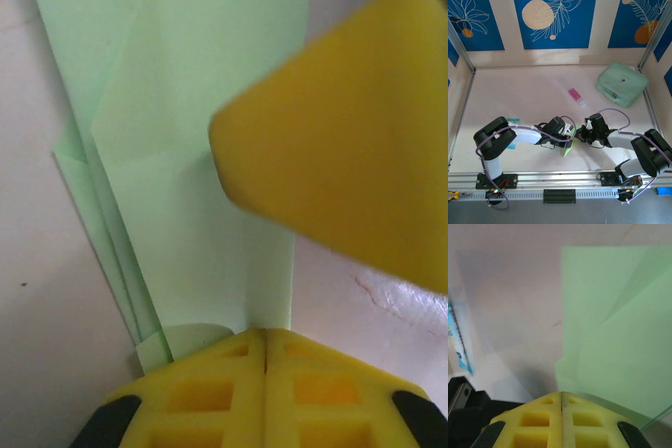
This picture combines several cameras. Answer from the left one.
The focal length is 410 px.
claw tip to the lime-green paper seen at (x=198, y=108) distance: 5.6 centimeters
